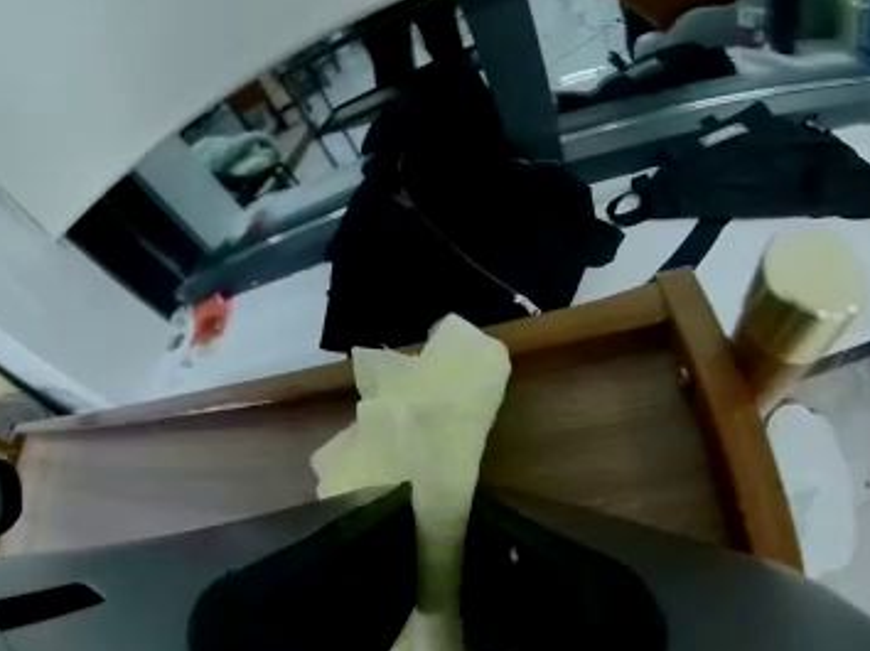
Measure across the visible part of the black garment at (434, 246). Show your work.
Physical size ≈ 39.4 cm
Opposite edges: (330, 349), (523, 160)
Apparent size = sqrt((523 - 330)^2 + (349 - 160)^2) = 270 px
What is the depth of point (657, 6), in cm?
87.8
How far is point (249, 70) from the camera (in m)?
0.36
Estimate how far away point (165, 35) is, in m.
0.32
